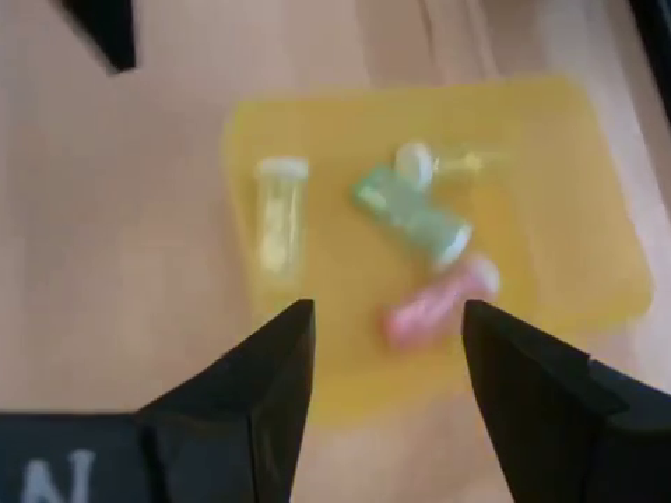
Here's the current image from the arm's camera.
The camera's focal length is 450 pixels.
how far away is pixel (354, 32) from pixel (661, 97)
(a) 49 cm
(b) 14 cm
(c) 26 cm
Answer: c
Which has the lower depth value, pixel (661, 97) or pixel (529, 336)?
(a) pixel (661, 97)
(b) pixel (529, 336)
Answer: b
Is pixel (255, 398) in excess of 20 cm from the lens?
(a) No
(b) Yes
Answer: a
Estimate the camera's range to pixel (354, 32).
(a) 27 cm
(b) 16 cm
Answer: a
How far off is pixel (502, 179) from whoever took this picture?
(a) 28 cm
(b) 14 cm
Answer: a
Measure pixel (502, 179) to pixel (255, 398), straight line.
(a) 25 cm
(b) 45 cm
Answer: a
What's the distance to pixel (322, 422) from the camera position?
(a) 40 cm
(b) 22 cm
(c) 75 cm
Answer: b
